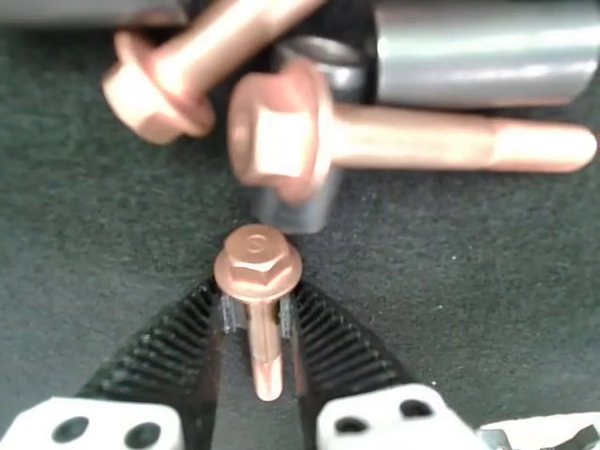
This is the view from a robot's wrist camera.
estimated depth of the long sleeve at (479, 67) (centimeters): 7.5
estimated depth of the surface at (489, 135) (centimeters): 8.4
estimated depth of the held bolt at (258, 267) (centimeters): 10.3
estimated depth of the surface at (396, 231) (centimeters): 11.8
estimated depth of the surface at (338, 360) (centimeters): 9.1
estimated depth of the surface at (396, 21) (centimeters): 7.3
